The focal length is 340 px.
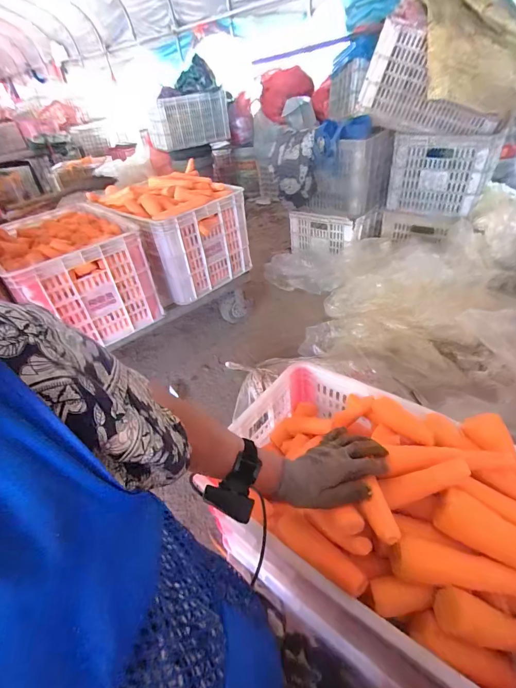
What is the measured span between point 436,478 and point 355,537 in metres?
0.140

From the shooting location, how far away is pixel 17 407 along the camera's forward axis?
16.2 cm

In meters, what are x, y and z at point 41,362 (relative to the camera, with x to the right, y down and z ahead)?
(-0.113, 0.010, 0.179)

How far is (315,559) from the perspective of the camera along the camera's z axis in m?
0.458

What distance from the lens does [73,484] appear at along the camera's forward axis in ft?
0.587

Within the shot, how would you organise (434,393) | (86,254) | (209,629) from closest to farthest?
(209,629) → (86,254) → (434,393)

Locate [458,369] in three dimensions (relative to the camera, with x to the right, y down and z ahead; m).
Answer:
(0.616, 0.078, 1.051)

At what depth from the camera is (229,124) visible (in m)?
2.478

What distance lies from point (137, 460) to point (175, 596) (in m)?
0.096

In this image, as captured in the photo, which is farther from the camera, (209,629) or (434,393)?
(434,393)

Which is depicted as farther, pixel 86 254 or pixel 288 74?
pixel 288 74

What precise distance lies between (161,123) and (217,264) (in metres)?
1.591

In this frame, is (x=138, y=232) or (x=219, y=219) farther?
(x=219, y=219)

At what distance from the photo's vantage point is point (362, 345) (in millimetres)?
1179

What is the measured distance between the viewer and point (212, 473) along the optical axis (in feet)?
1.509

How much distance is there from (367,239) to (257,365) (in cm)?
70.4

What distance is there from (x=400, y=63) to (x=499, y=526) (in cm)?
133.9

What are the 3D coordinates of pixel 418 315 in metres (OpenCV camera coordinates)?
(0.558, -0.099, 1.185)

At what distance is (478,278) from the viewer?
1.088 m

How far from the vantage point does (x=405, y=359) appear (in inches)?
43.92

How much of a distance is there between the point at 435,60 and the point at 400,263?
610 millimetres

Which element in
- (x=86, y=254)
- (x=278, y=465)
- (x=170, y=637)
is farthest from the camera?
(x=86, y=254)

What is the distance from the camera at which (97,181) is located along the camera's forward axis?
232.9cm
